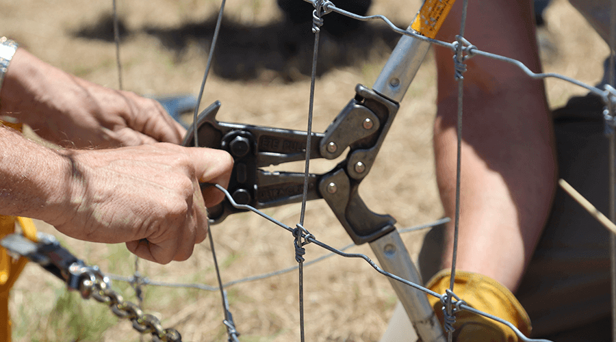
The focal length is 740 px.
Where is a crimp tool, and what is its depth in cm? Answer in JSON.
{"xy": [291, 146], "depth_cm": 58.2}
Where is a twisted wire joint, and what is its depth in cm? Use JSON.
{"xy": [460, 55], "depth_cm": 47.6}
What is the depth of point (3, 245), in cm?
68.1
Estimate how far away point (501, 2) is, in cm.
73.9
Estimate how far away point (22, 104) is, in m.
0.653
